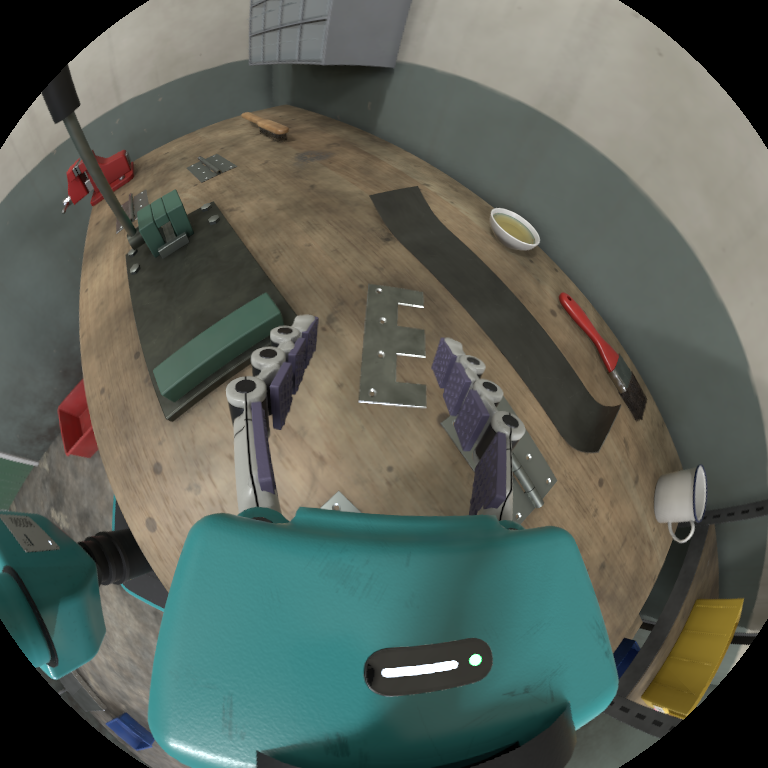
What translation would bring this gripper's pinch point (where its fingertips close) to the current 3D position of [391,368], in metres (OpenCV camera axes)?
(0.010, 0.003, 0.086)

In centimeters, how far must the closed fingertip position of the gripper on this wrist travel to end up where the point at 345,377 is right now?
8.5

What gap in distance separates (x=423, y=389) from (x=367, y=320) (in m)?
0.082

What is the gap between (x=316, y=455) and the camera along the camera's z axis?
0.662 ft

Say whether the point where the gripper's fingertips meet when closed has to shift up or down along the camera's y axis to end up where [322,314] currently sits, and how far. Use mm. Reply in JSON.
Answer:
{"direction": "up", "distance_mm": 49}

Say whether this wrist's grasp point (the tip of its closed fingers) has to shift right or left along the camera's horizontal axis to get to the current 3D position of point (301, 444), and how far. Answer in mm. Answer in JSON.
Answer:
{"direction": "left", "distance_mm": 61}

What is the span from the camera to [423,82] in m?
0.266

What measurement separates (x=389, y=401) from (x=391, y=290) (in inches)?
4.61

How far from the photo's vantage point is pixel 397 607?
0.100ft

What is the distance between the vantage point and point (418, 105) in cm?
31.4

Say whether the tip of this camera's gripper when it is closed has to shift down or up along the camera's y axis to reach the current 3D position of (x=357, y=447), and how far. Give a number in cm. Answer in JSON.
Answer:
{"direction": "down", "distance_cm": 6.6}

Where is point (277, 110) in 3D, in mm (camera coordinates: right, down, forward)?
(-326, -837, 477)

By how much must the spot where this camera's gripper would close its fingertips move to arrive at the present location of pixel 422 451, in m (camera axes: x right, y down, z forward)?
(0.035, 0.072, 0.068)

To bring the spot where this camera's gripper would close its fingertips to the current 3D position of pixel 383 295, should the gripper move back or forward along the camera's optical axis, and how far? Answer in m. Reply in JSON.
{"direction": "forward", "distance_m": 0.112}

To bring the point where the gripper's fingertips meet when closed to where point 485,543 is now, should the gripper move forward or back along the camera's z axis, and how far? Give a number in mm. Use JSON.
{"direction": "back", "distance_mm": 106}

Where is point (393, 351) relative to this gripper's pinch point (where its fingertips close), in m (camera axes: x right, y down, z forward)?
(0.012, -0.013, 0.092)

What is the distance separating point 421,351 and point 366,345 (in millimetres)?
51

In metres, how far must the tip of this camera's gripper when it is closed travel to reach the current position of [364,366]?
0.084

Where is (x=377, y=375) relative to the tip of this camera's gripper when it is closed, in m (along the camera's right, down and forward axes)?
(-0.002, 0.009, 0.082)

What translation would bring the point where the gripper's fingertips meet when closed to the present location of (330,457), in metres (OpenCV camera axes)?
(-0.038, 0.073, 0.054)
